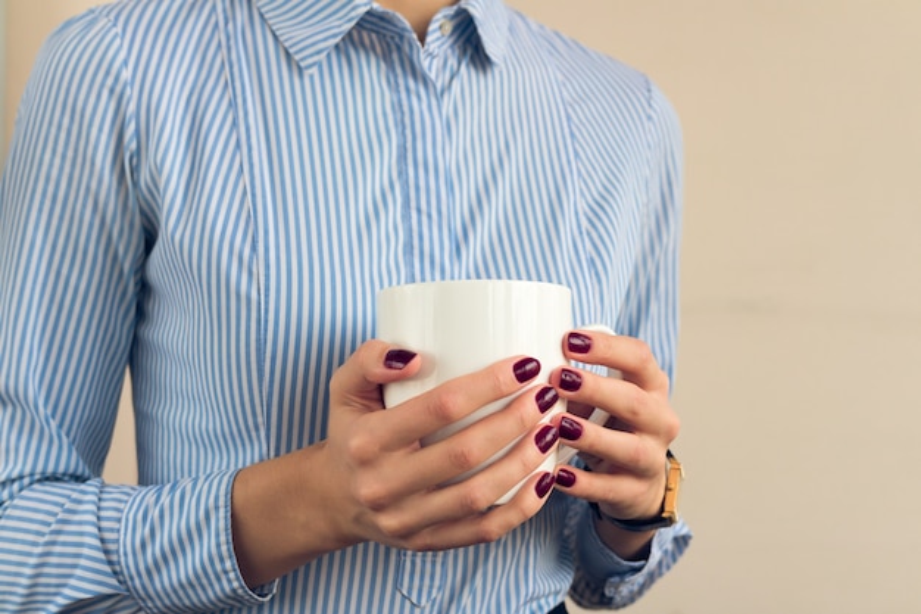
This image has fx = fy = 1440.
Question: The white ceramic cup located at [477, 342] or the wristwatch located at [667, 502], which one's closer? Format: JSON
Answer: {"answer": "white ceramic cup"}

Question: Give the 3D distance separating the wristwatch located at [667, 502] and the white ceramic cup located at [477, 342]. Measure in mm. Format: JSON
Answer: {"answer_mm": 211}

Question: More than 70 mm wide: is that true of the white ceramic cup located at [477, 342]? Format: JSON
Answer: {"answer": true}

